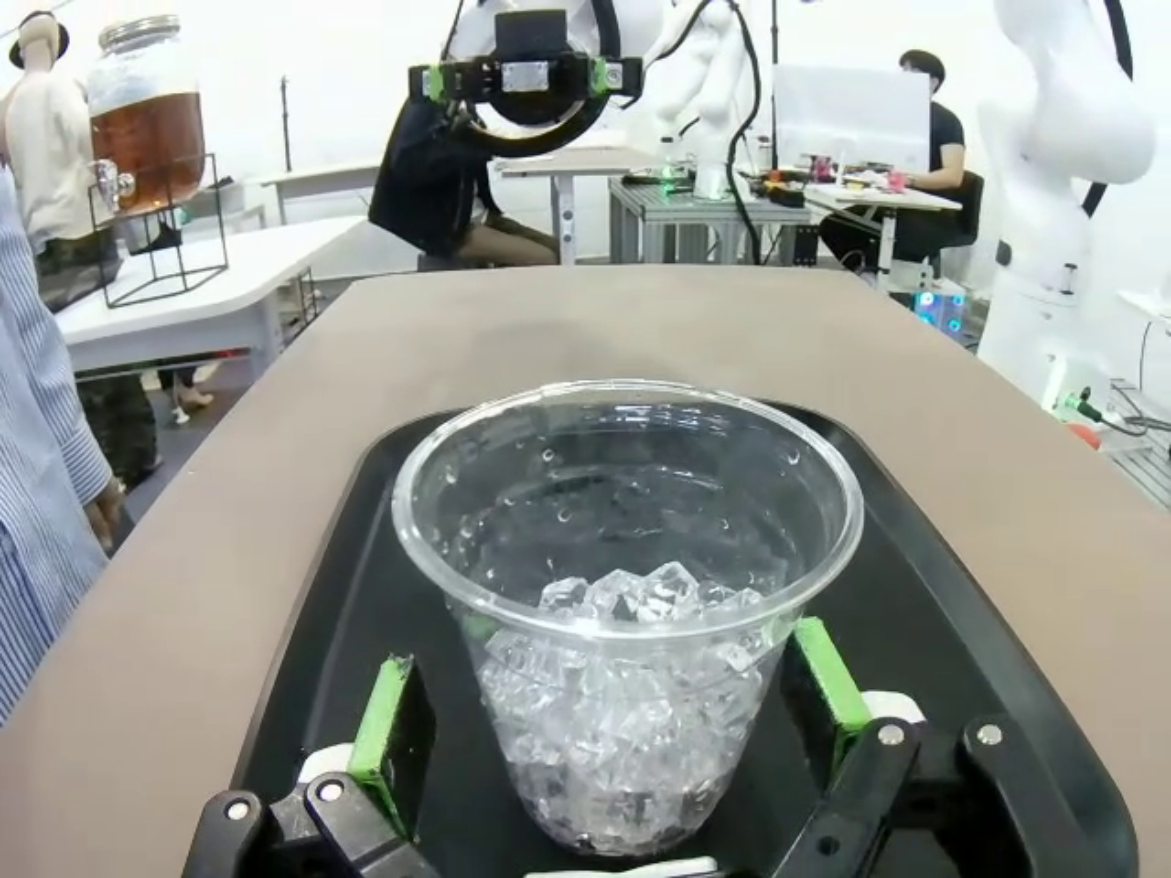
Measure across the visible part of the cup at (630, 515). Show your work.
True size ≈ 10.1 cm
Edges: (570, 384), (741, 754)
Size in pixels = √((741 - 570)² + (754 - 384)²) = 408 px
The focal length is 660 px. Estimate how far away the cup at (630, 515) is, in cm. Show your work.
Depth = focal length · true size / size in pixels = 660 · 10.1 / 408 = 16.3 cm
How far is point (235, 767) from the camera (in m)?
0.167
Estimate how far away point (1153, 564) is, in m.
0.265
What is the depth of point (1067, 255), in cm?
54.2
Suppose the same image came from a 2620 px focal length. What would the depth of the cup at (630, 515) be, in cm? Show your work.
Depth = focal length · true size / size in pixels = 2620 · 10.1 / 408 = 64.9 cm
